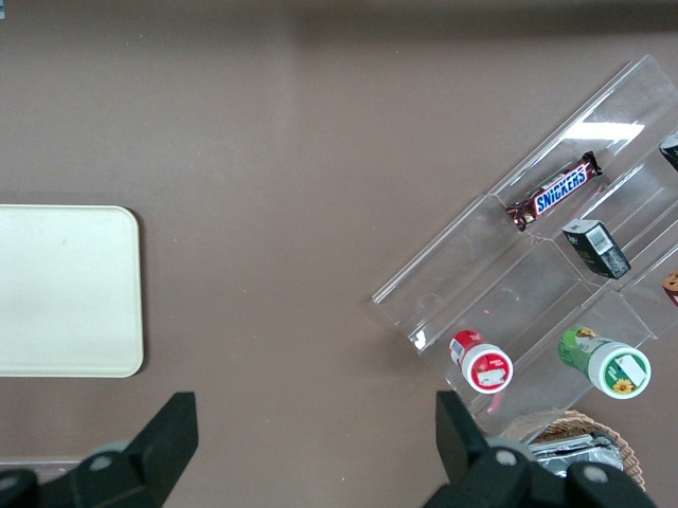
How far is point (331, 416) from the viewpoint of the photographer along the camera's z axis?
0.636 meters

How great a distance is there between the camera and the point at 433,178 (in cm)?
60.5

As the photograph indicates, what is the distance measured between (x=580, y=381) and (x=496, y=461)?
0.576m

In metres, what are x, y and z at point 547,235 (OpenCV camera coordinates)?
(0.282, -0.022, 0.591)

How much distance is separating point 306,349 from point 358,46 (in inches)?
17.35

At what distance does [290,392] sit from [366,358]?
12.5 cm

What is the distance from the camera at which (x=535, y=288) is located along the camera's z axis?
612 millimetres

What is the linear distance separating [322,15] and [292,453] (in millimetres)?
639

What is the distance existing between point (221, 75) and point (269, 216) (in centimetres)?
20.6

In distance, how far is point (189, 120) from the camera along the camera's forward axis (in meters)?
0.596

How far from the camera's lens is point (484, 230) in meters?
0.607

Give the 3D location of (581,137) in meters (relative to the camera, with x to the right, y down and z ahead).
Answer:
(0.330, -0.160, 0.593)

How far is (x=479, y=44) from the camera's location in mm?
589

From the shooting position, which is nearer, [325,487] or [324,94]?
[324,94]

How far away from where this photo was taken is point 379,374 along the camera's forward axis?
62.8 cm

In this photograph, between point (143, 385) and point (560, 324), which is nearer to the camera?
point (560, 324)

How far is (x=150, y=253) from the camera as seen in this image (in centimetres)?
61.3

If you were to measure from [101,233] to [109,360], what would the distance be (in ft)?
0.620

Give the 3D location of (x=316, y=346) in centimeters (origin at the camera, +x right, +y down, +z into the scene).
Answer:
(-4.4, 14.3, 62.5)

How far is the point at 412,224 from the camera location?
61.0 cm
